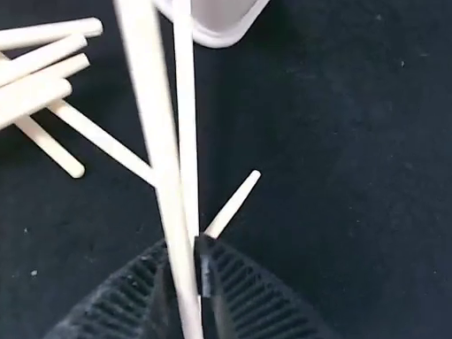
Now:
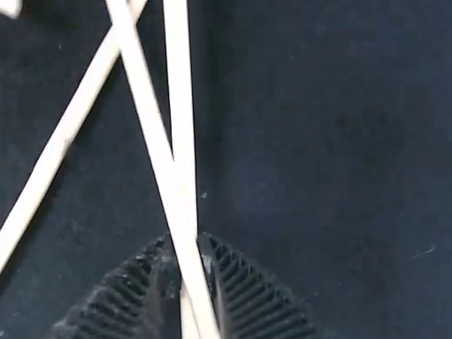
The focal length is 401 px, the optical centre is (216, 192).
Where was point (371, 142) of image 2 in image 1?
[401, 315]
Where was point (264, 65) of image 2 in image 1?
[324, 244]
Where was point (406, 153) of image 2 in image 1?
[427, 328]
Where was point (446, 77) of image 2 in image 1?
out of view
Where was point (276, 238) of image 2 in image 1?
out of view
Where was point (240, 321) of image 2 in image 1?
on the gripper
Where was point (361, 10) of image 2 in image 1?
[395, 213]
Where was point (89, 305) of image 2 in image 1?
on the gripper
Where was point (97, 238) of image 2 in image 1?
out of view
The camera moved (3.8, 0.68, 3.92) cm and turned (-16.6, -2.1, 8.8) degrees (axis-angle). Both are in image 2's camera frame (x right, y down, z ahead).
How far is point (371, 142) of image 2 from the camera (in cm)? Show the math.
Same point in image 1: (401, 315)
Lens distortion: small
Corrected for the turn = (401, 315) rotated by (16.6, 2.1, -8.8) degrees = (420, 167)
Shift in x = 420 - 371 = 49 px
Pixels from centre = 420 - 216 = 204 px
Depth = (focal length · move right - pixels from centre · move ahead) / shift = (401 · 3.8 - 204 · 3.92) / 49 = (1523.8 - 799.68) / 49 = 724.12 / 49 = 14.8 cm
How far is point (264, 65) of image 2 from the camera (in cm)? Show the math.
Same point in image 1: (324, 244)
Lens distortion: small
Corrected for the turn = (324, 244) rotated by (16.6, 2.1, -8.8) degrees = (339, 109)
Shift in x = 339 - 264 = 75 px
Pixels from centre = 339 - 216 = 123 px
Depth = (focal length · move right - pixels from centre · move ahead) / shift = (401 · 3.8 - 123 · 3.92) / 75 = (1523.8 - 482.16) / 75 = 1041.64 / 75 = 13.9 cm
